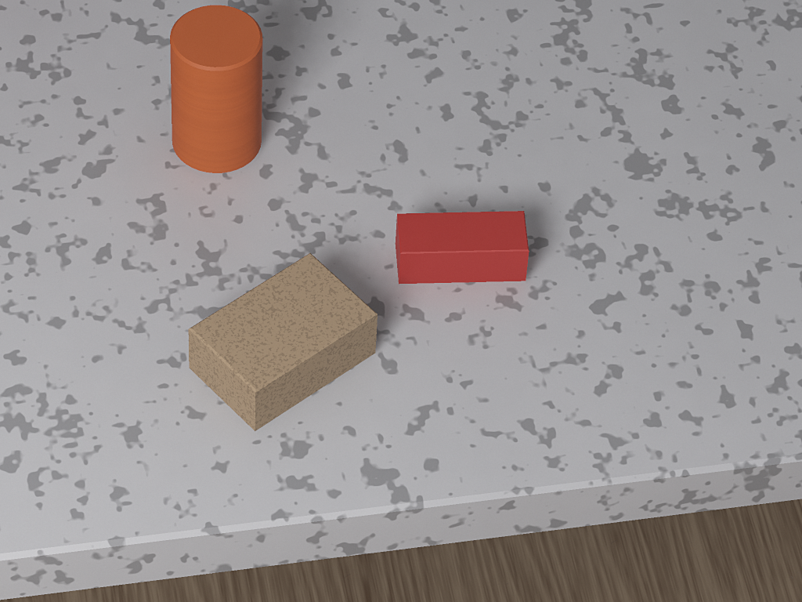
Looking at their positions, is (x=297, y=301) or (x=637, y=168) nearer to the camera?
(x=297, y=301)

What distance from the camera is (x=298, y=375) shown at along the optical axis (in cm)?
130.1

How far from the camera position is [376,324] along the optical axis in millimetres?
1319

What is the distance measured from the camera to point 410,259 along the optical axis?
1.35m

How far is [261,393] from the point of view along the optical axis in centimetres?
129.0

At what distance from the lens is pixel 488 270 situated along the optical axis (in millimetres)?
1355

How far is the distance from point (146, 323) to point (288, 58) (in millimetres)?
163

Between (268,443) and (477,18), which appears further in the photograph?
(477,18)

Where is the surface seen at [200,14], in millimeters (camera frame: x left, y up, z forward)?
(84, 119, 1364)

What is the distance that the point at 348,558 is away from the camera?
2.11 m

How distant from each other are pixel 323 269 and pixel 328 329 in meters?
0.03

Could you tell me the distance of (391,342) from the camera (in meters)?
1.34

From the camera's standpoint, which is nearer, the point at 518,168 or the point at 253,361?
the point at 253,361

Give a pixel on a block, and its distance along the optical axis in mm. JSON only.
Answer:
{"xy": [461, 247], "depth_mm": 1347}

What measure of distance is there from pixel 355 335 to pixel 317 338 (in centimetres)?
1.7

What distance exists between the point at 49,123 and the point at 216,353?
16.8 cm

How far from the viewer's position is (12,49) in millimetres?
1437

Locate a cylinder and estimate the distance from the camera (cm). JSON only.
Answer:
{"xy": [216, 88], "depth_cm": 135.3}

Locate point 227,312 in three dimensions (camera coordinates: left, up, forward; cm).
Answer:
(7.0, -0.5, 131.1)
